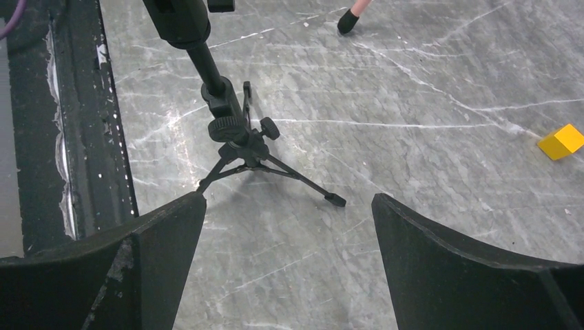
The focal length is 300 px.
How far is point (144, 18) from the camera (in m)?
0.399
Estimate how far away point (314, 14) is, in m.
0.397
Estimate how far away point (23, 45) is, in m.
0.383
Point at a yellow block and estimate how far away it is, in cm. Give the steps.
Position in the image: (562, 142)
Endpoints: (555, 130), (568, 155)
Size in pixels = sqrt((568 - 555)^2 + (155 - 130)^2) = 28 px
Physical size: about 2.8 cm
Distance from the camera = focal length * physical size / size in pixels = 300 * 2.8 / 28 = 30.0 cm
